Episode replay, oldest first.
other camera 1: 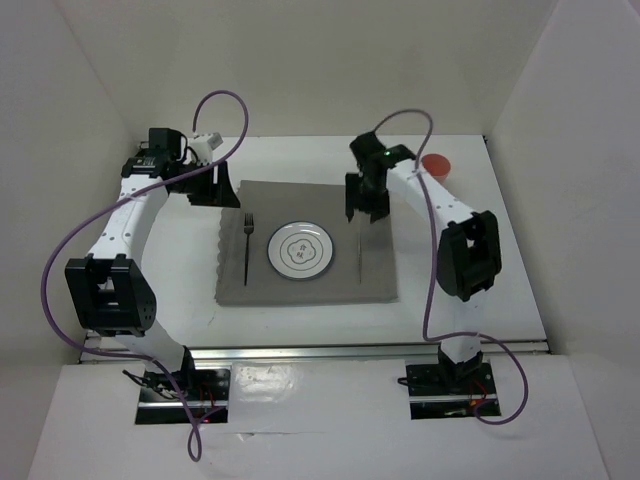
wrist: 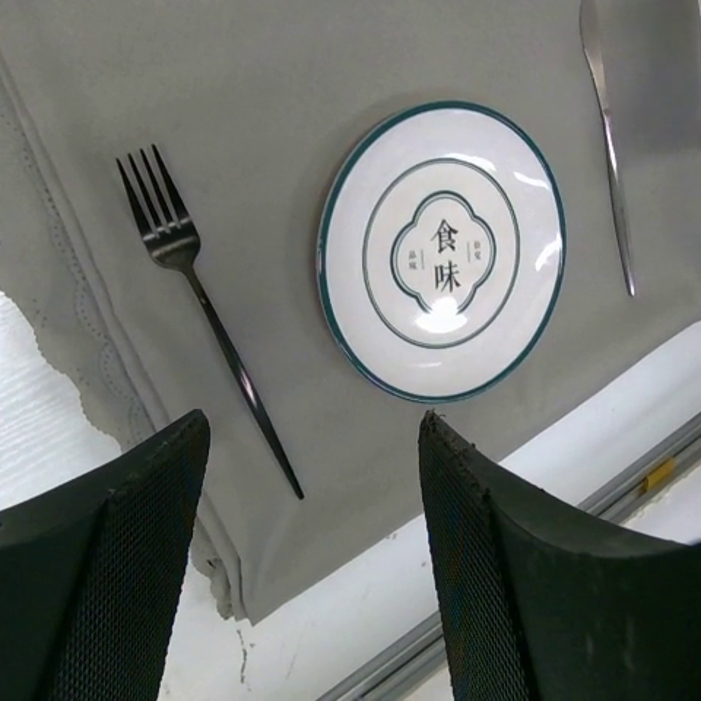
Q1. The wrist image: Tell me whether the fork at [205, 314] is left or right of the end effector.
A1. left

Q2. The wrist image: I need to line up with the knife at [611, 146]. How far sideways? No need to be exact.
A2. right 20cm

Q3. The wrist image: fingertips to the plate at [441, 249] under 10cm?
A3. no

